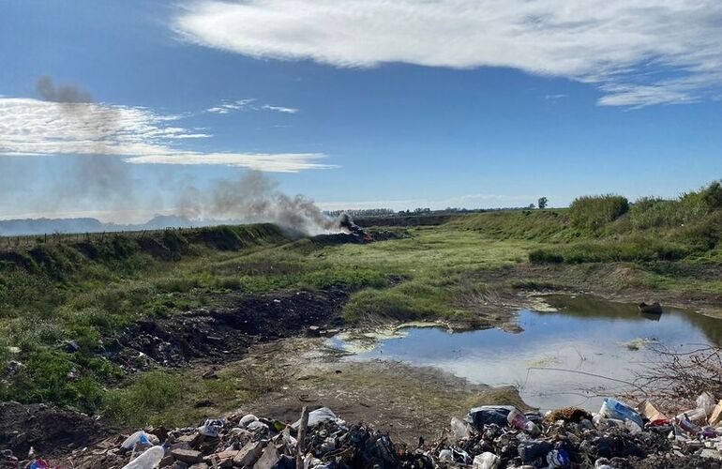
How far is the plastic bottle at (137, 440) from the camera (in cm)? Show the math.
Opposite edges: (121, 444), (149, 438)
Actual size: about 36.9 cm
Size in pixels = sqrt((149 - 121)^2 + (444 - 438)^2) = 29 px
Focal length: about 520 px
Distance from the camera = focal length * actual size / size in pixels = 520 * 36.9 / 29 = 661.7 cm
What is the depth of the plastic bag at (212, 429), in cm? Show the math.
Opposite edges: (198, 428), (223, 428)
Actual size: about 32.6 cm
Size in pixels = 223 - 198 = 25 px
Distance from the camera = focal length * actual size / size in pixels = 520 * 32.6 / 25 = 678.1 cm
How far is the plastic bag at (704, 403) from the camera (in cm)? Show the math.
Opposite edges: (697, 396), (713, 410)
Actual size: about 27.8 cm
Size in pixels = sqrt((713 - 697)^2 + (410 - 396)^2) = 21 px
Distance from the camera = focal length * actual size / size in pixels = 520 * 27.8 / 21 = 688.4 cm
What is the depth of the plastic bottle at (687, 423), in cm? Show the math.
Opposite edges: (678, 415), (696, 434)
Actual size: about 32.6 cm
Size in pixels = sqrt((696 - 678)^2 + (434 - 415)^2) = 26 px
Distance from the camera = focal length * actual size / size in pixels = 520 * 32.6 / 26 = 652.0 cm
